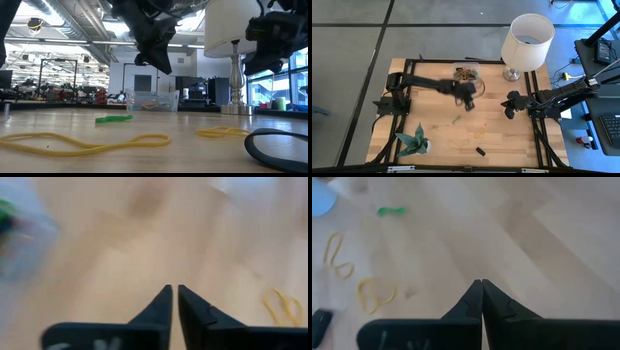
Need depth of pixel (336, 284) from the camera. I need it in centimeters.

29.9

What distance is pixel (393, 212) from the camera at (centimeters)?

33.3

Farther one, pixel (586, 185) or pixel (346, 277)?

pixel (346, 277)

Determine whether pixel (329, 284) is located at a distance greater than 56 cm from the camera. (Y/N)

N

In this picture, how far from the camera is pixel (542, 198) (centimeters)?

24.4

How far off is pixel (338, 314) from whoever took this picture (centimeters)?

27.0

